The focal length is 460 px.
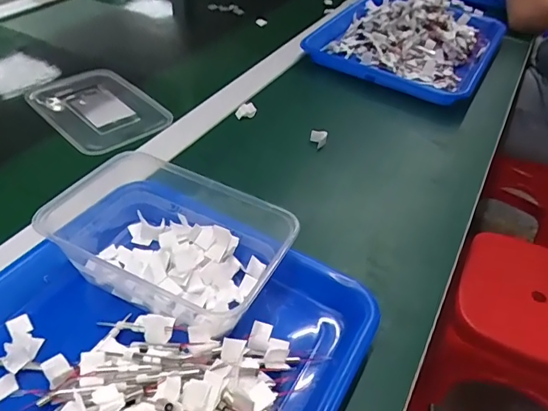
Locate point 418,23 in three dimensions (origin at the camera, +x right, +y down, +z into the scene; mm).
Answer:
(230, -289, 729)

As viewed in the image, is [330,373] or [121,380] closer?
[121,380]

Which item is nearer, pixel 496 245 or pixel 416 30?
pixel 416 30

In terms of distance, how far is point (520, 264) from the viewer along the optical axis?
2.657ft

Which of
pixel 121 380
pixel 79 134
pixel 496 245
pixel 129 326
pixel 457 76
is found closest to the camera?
pixel 121 380

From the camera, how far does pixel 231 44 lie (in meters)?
0.839

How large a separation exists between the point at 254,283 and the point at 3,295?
7.34 inches

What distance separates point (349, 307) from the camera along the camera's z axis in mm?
348

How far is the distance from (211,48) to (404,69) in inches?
14.89

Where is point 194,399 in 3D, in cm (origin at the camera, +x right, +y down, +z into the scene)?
(-4.5, 11.0, 26.0)

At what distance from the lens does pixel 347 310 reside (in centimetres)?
34.9

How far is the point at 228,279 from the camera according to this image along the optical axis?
0.356 metres

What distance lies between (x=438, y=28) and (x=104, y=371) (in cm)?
67.8

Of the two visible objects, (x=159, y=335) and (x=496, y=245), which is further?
(x=496, y=245)

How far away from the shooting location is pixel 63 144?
0.502 meters

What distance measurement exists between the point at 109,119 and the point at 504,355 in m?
0.665

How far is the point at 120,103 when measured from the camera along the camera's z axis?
562mm

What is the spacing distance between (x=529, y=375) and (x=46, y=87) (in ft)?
2.650

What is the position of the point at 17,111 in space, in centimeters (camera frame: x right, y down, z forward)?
(-30.3, -11.1, 54.2)

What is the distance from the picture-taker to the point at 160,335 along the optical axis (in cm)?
30.7

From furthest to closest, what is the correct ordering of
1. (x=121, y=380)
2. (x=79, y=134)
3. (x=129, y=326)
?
(x=79, y=134) → (x=129, y=326) → (x=121, y=380)

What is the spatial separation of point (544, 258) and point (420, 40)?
17.54 inches

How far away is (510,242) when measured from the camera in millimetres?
834
